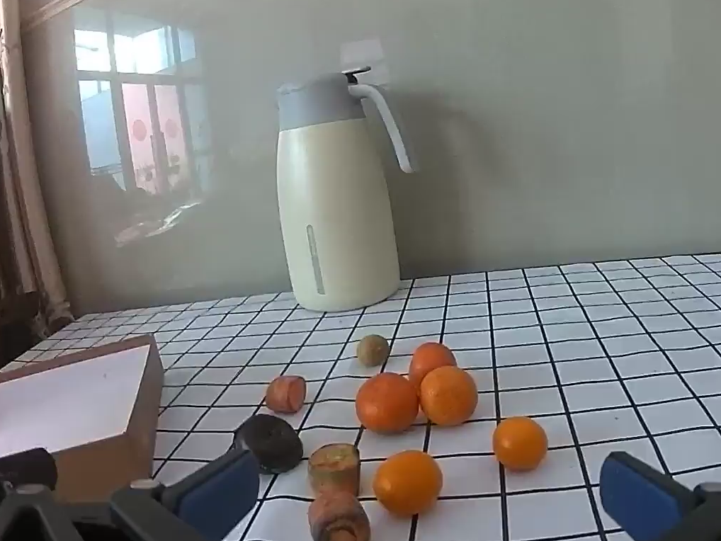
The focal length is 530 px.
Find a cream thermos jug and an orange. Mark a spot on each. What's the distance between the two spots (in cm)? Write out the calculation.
Cream thermos jug: at (336, 214), depth ~ 56.0 cm
Orange: at (406, 483), depth ~ 25.9 cm
Gap across the image ~ 22.3 cm
Depth gap = 56.0 - 25.9 = 30.1 cm
Total distance = sqrt(gap across the image**2 + depth gap**2) = sqrt(22.3**2 + 30.1**2) = 37.5 cm
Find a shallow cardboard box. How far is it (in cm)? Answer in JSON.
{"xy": [88, 406], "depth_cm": 42.0}
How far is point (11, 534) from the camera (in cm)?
6.0
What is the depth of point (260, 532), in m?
0.263
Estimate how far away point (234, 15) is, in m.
0.607
